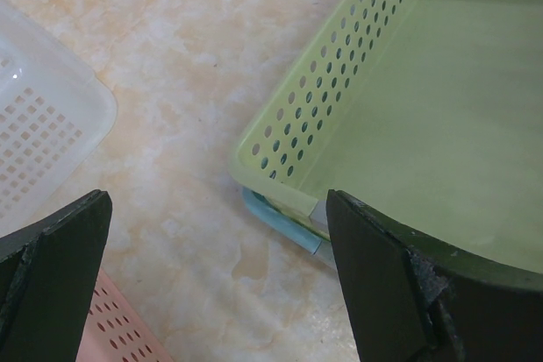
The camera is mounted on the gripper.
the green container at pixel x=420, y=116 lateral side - right
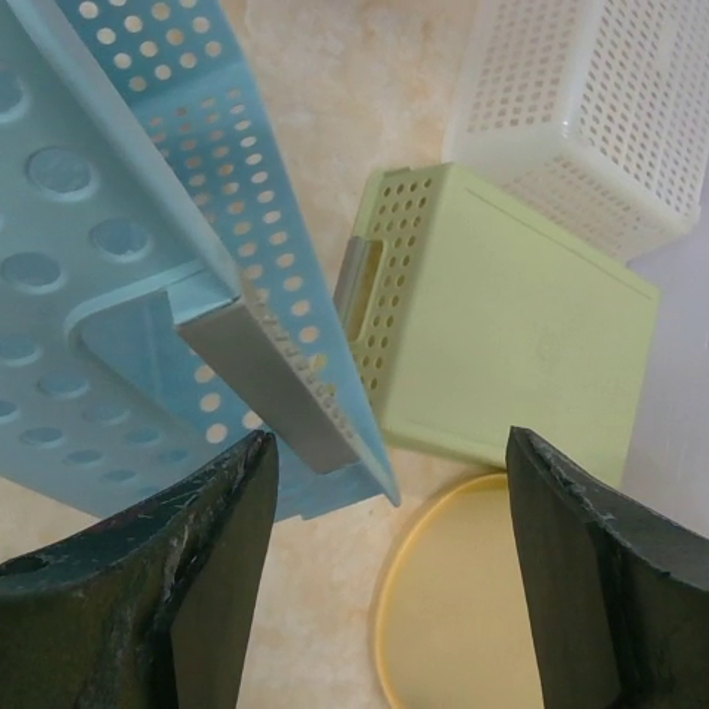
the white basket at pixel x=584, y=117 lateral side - right
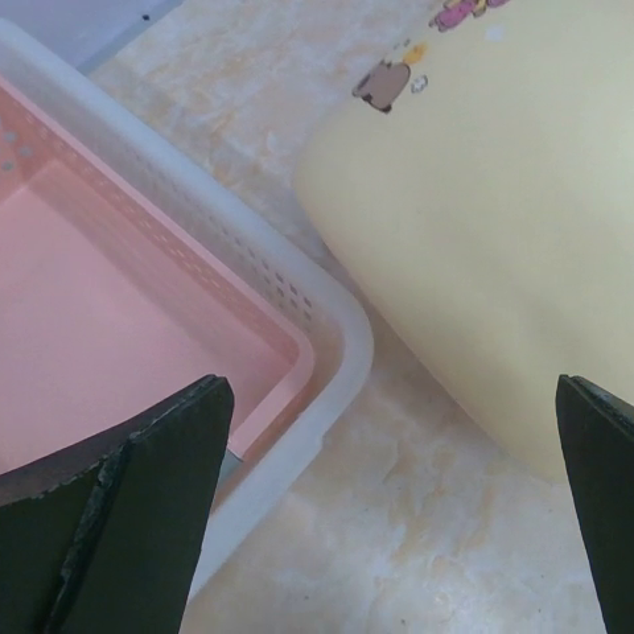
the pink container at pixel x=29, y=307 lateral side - left
